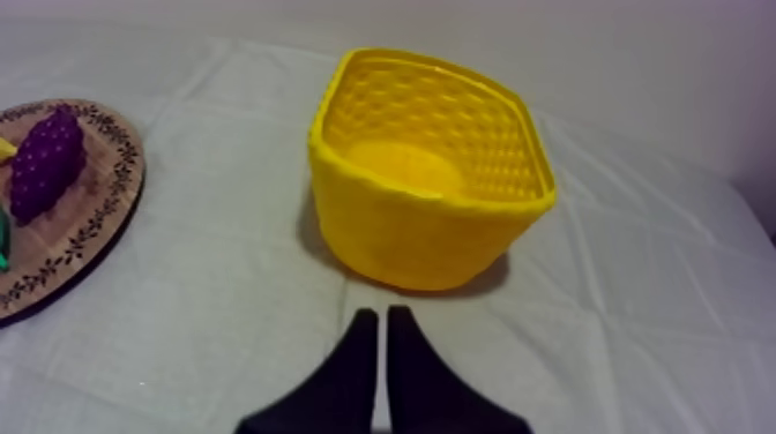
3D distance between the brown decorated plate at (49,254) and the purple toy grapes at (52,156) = 0.089 metres
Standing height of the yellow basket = 0.107 metres
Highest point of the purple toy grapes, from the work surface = 0.049 metres
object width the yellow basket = 0.159 metres
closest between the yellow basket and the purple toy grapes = the purple toy grapes
